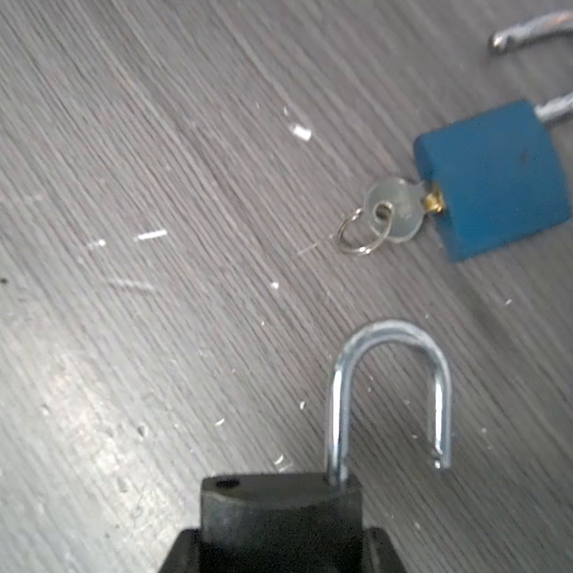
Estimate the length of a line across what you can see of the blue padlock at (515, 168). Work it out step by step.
Actual size: about 4.1 cm
Edge pixels: (457, 122), (571, 213)
Size in pixels = sqrt((571 - 457)^2 + (213 - 122)^2) = 146 px
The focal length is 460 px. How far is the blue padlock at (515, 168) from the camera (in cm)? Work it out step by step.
Distance = focal length * actual size / size in pixels = 460 * 4.1 / 146 = 12.9 cm
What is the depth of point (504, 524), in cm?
14.1
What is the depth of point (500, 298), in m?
0.15
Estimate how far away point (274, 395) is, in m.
0.14
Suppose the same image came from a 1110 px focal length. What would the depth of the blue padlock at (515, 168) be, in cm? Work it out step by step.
Distance = focal length * actual size / size in pixels = 1110 * 4.1 / 146 = 31.2 cm
